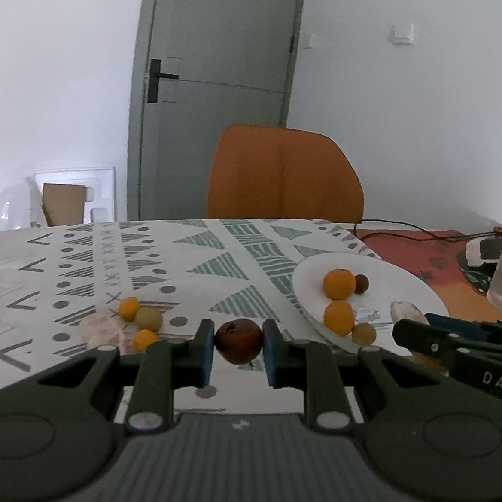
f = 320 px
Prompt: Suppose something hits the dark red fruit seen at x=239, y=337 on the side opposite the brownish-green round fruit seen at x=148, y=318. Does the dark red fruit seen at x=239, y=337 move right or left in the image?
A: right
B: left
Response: B

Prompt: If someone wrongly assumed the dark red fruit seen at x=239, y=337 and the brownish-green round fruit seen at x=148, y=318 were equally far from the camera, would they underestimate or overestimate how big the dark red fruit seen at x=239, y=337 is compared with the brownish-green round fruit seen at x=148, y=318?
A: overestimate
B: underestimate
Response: A

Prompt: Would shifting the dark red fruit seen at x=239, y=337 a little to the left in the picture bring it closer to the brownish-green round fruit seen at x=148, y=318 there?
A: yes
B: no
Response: A

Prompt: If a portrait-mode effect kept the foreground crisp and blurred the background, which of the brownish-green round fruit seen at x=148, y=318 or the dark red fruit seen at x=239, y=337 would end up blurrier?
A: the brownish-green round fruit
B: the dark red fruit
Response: A

